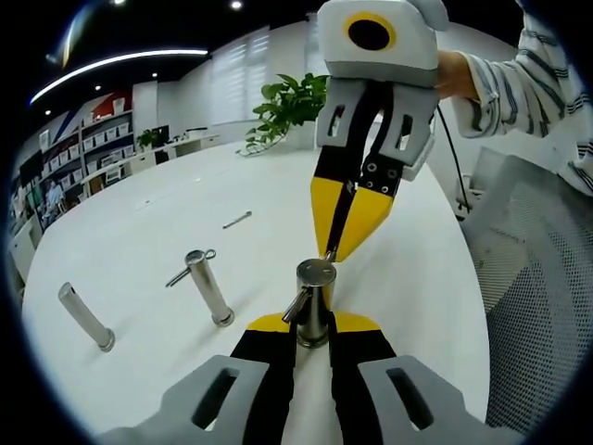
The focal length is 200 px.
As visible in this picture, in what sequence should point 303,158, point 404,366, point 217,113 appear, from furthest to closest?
point 217,113
point 303,158
point 404,366

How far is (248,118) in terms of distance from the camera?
111.37 inches

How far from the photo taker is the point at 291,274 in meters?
0.178

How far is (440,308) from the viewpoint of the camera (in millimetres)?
138

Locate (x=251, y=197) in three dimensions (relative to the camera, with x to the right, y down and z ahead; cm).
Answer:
(-10.5, -5.3, 33.7)

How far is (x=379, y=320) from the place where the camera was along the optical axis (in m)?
0.134

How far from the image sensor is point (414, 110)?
0.095 m

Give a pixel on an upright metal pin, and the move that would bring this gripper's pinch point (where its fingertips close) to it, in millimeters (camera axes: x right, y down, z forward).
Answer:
(315, 295), offset (-1, -25, -23)

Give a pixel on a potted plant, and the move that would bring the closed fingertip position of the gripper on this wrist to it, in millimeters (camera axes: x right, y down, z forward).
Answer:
(288,104), offset (-90, -547, 554)

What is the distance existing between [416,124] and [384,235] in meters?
0.165

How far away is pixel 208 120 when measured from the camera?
3241 millimetres

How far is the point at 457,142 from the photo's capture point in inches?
65.11

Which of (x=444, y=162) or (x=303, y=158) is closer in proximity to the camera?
(x=303, y=158)

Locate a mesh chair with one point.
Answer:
[528, 279]

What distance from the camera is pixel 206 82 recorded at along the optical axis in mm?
2868

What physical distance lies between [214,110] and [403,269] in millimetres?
4238

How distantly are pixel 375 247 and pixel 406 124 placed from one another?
0.146 m

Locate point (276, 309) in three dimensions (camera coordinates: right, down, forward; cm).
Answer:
(-2.7, 6.5, 14.4)

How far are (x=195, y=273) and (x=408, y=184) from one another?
19.36 inches

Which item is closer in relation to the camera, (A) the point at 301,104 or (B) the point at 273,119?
(A) the point at 301,104
